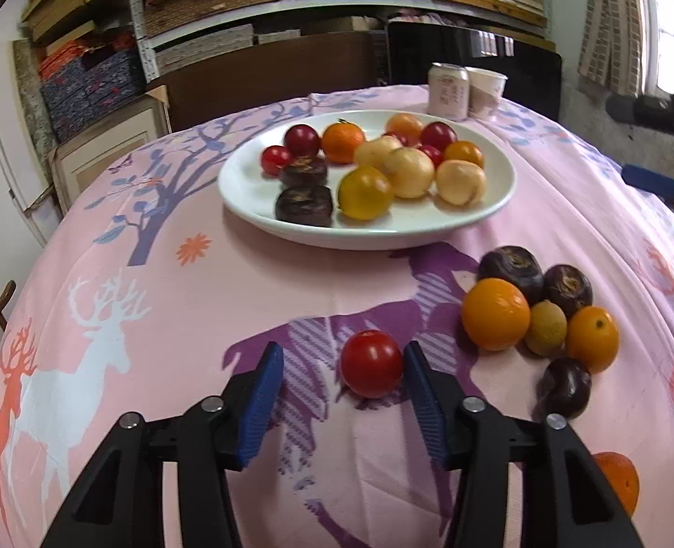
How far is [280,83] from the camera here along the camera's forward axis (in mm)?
914

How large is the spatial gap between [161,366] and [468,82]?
503 millimetres

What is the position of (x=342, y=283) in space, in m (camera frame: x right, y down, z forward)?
(0.003, 0.006, 0.176)

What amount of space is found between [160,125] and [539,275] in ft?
3.92

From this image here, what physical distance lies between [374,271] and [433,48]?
289.7 centimetres

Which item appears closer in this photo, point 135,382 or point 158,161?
point 135,382

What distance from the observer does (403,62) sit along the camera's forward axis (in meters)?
2.39

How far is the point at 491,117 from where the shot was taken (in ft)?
1.24

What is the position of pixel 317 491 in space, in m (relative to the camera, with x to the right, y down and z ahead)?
(-0.009, 0.092, 0.098)

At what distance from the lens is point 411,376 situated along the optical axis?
0.343 feet

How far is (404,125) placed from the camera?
10.35 inches

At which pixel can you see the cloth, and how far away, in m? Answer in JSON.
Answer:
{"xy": [251, 287], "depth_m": 0.180}

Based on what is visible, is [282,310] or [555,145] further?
[555,145]

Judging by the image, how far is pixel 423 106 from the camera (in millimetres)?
428

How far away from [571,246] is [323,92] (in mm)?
1071

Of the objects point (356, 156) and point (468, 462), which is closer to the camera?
point (468, 462)

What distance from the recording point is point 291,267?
18.8cm

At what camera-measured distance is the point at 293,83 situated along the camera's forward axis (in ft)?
3.03
